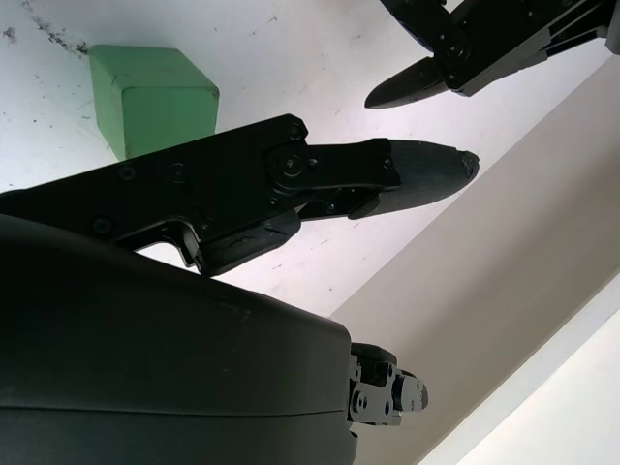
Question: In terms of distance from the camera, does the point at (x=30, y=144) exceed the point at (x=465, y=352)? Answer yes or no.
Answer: No

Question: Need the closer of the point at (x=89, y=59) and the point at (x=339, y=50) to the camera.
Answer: The point at (x=89, y=59)

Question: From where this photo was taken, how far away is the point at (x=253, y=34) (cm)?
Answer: 23.8 cm

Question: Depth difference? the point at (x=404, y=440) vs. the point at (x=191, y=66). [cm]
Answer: 59.4 cm

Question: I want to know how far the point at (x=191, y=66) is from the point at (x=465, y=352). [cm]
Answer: 84.9 cm

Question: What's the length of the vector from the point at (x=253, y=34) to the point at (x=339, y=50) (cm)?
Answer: 7.8 cm

